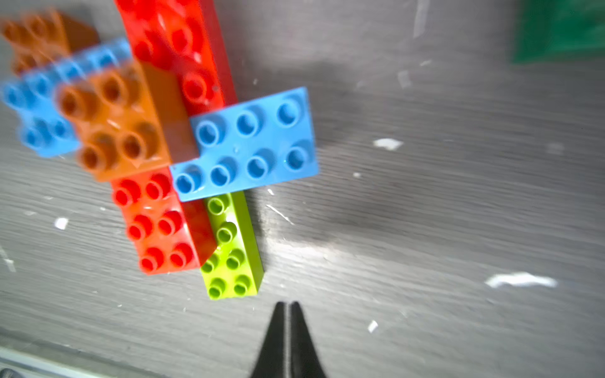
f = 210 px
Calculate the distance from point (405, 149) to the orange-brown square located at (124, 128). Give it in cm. 13.2 cm.
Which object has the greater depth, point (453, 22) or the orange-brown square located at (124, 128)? Point (453, 22).
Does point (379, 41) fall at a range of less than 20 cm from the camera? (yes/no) Yes.
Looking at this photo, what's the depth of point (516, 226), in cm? 12.1 cm.
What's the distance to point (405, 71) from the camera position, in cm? 11.0 cm.
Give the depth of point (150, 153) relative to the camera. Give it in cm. 7.9 cm.
